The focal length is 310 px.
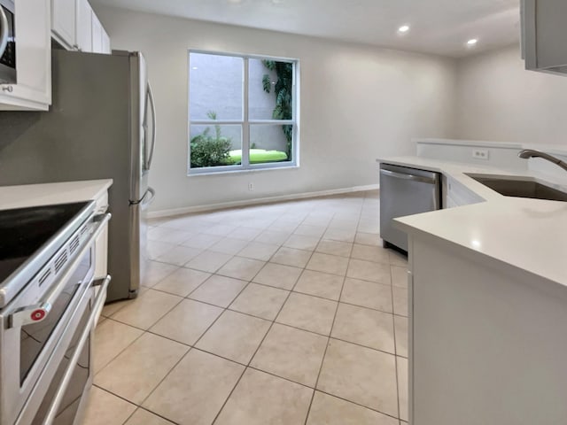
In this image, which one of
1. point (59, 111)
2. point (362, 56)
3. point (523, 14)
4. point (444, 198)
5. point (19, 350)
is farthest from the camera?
point (362, 56)

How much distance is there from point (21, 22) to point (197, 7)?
3.00 metres

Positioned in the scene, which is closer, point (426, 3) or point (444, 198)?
point (444, 198)

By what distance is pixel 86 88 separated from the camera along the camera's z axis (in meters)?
1.94

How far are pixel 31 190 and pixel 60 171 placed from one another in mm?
330

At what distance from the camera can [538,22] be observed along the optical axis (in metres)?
1.16

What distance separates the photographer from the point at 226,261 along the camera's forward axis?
2893mm

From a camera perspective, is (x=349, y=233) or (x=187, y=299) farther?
(x=349, y=233)

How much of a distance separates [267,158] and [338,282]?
11.4 feet

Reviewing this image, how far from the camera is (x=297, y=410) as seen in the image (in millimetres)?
1309

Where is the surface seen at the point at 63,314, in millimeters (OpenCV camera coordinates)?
(-685, 318, 959)

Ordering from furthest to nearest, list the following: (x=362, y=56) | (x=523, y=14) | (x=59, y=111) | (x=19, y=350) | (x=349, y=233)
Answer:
(x=362, y=56)
(x=349, y=233)
(x=59, y=111)
(x=523, y=14)
(x=19, y=350)

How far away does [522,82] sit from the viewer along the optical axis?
5.96m

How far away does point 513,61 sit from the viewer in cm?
606

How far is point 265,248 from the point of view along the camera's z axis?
3227mm

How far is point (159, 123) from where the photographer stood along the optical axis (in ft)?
14.2

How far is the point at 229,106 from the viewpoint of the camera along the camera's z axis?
5.03 meters

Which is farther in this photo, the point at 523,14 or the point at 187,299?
the point at 187,299

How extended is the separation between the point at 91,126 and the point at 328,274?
2036 mm

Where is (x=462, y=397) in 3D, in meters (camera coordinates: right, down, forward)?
(0.47, 0.49, 0.81)

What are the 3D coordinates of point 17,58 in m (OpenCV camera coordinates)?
(-1.26, -0.73, 1.46)

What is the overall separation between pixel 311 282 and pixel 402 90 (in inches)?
220

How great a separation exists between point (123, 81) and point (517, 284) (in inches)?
89.1
